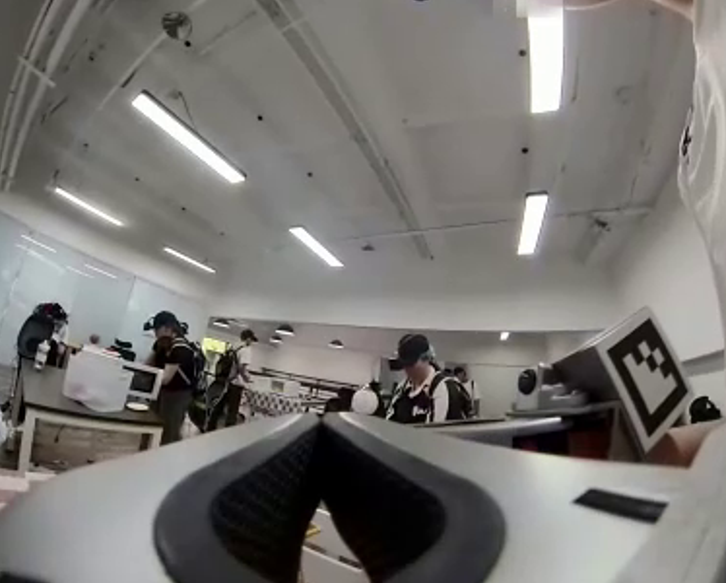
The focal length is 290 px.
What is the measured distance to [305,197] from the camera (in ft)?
12.637

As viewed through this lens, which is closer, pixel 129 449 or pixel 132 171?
pixel 129 449

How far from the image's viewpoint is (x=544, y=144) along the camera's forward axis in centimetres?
242.7

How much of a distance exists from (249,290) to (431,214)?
3.656 m

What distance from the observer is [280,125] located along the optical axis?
8.622 ft

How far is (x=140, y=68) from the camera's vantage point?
71.53 inches

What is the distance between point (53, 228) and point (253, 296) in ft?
12.288

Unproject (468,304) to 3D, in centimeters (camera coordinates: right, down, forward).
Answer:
(159.1, 19.8, 442.1)

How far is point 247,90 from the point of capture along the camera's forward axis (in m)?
2.201

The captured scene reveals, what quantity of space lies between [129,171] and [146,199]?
26.14 inches

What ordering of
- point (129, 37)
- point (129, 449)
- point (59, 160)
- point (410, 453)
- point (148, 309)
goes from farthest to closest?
point (148, 309), point (59, 160), point (129, 449), point (129, 37), point (410, 453)

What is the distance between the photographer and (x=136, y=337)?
13.766ft

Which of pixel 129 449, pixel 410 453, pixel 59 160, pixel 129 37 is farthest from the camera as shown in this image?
pixel 59 160

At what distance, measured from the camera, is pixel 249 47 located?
178.0 cm

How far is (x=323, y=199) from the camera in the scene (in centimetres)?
386.9

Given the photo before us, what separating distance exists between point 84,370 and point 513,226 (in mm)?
4582

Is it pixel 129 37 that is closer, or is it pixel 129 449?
pixel 129 37

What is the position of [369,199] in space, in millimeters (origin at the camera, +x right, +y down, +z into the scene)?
(110, -1208, 3760)

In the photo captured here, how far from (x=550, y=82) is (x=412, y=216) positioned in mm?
2566

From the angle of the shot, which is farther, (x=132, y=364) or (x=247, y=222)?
(x=247, y=222)

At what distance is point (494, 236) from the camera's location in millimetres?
4076

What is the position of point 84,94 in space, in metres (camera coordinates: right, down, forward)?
(-3.045, -2.222, 1.941)

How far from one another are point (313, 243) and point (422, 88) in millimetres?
2129
